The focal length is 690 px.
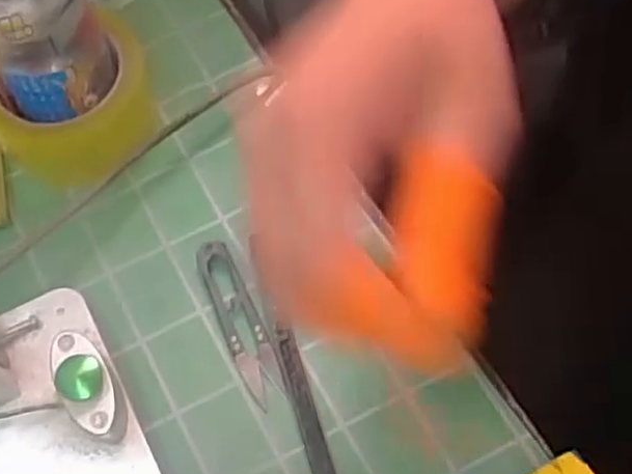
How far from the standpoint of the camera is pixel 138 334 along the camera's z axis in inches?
15.20

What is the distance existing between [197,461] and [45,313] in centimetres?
11.8

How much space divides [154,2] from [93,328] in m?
0.242

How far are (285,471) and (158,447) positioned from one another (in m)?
0.070

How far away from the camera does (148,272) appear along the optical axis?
403 millimetres

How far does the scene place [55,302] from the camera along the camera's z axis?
0.370m

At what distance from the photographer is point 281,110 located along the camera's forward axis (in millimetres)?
215

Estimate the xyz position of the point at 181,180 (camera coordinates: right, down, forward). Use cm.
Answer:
(-8.6, -3.5, 43.3)

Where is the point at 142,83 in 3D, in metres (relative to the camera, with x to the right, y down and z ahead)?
(-0.107, -0.093, 0.422)

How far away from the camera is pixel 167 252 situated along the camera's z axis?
0.409 m

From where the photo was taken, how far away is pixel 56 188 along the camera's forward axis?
16.64 inches

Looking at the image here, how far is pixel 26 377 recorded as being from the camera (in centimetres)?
35.0

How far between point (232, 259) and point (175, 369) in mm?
72

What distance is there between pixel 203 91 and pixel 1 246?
16.4cm

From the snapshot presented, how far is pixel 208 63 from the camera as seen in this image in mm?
472

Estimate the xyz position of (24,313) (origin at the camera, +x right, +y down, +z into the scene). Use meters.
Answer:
(-0.162, 0.042, 0.364)

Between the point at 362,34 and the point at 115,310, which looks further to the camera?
the point at 115,310

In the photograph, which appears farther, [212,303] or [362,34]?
[212,303]

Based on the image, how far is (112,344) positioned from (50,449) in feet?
0.238

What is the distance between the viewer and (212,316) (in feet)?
1.285
